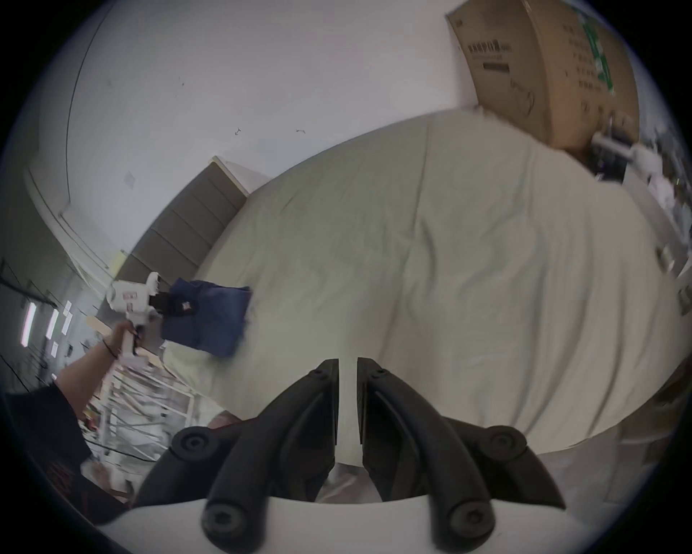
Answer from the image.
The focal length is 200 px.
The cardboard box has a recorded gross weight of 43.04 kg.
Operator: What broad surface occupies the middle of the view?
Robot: It is a bed-like surface covered with a pale, wrinkled cloth.
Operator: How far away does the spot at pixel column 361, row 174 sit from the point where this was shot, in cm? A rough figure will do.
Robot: 57
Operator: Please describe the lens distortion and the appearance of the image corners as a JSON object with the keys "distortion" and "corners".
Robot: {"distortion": "strong fisheye curvature", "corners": "black"}
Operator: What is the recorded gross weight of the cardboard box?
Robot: The recorded gross weight of the cardboard box is 43.04 kg.
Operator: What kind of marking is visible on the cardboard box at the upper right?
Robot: Dark printed lettering
